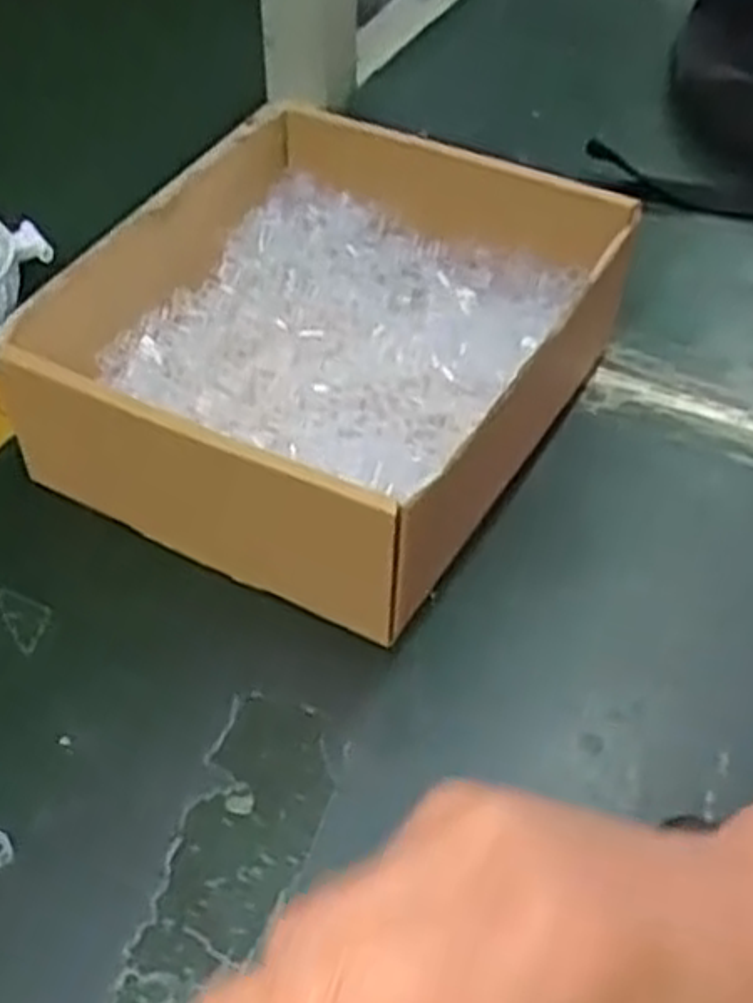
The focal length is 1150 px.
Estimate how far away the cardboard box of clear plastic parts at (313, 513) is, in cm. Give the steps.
Opposite edges: (100, 239), (538, 448)
True span ~ 19.8 cm
Span in the image = sqrt((538 - 100)**2 + (448 - 239)**2) = 485 px
Distance from the camera = focal length * true span / span in the image = 1150 * 19.8 / 485 = 46.9 cm
